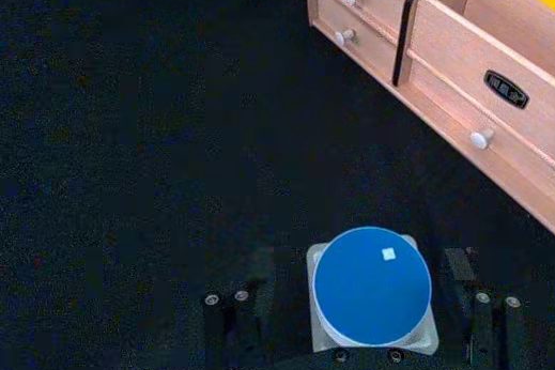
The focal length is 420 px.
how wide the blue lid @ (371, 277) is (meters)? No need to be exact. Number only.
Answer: 0.05
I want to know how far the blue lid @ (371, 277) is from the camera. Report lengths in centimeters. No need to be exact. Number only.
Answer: 19
